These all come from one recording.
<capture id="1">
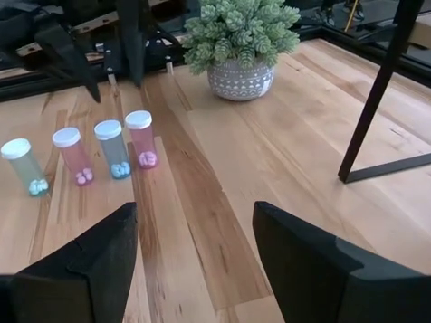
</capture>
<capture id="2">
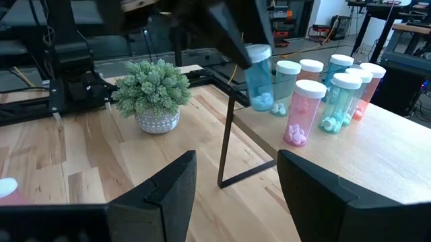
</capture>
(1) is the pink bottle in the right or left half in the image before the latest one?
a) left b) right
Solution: a) left
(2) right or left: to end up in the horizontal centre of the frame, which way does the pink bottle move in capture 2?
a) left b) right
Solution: a) left
